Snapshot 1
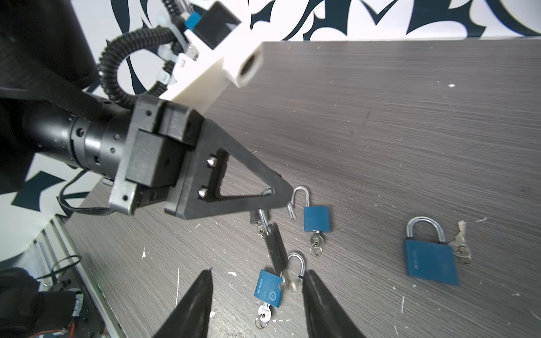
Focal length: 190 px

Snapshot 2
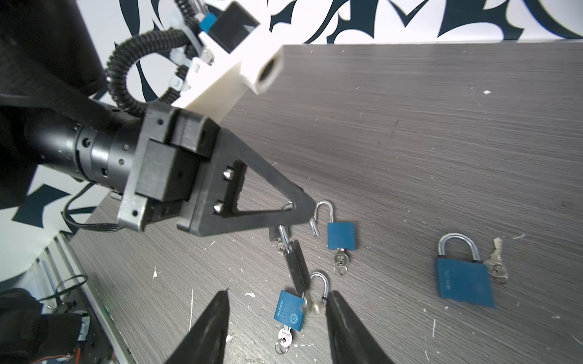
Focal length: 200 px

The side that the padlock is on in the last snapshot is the right.
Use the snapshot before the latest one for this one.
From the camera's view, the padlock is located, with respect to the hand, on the right.
